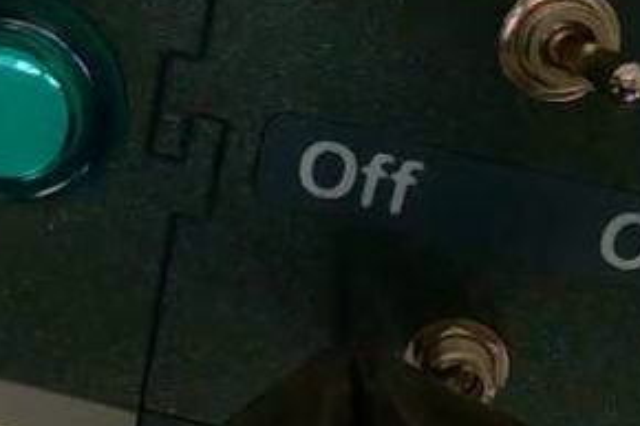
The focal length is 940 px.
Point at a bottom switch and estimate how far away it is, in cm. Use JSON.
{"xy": [460, 352], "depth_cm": 15.0}
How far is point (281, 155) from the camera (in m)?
0.145
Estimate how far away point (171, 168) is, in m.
0.147
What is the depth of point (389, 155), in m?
0.143
